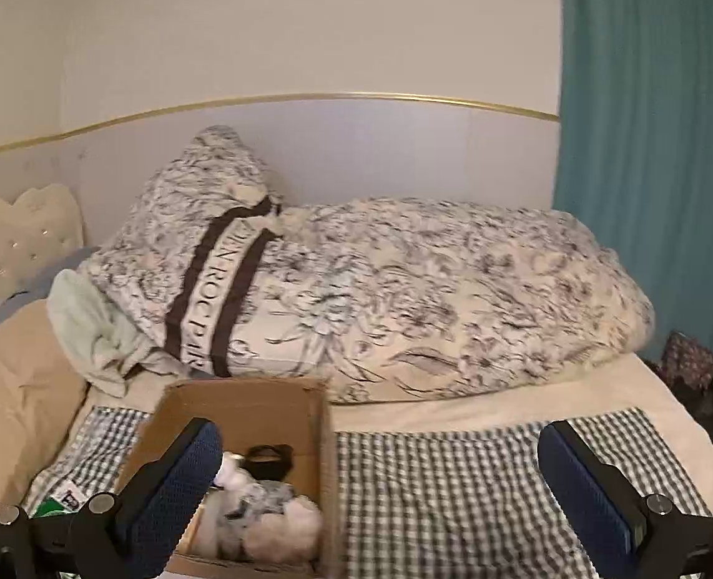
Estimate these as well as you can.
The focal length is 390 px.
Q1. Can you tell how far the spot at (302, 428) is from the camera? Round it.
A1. Roughly 52 cm

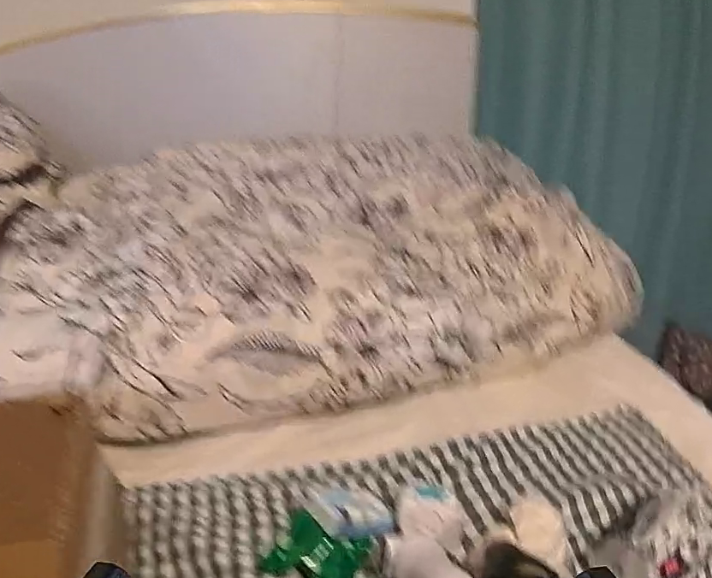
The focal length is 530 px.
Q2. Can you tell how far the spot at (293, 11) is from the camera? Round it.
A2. Roughly 112 cm

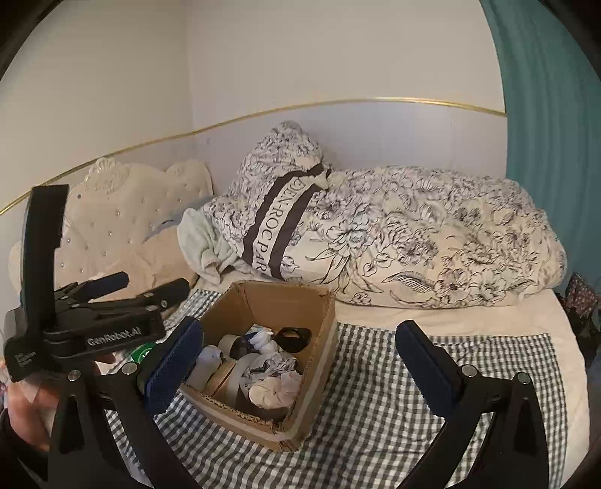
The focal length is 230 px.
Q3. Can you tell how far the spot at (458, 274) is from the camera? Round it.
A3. Roughly 48 cm

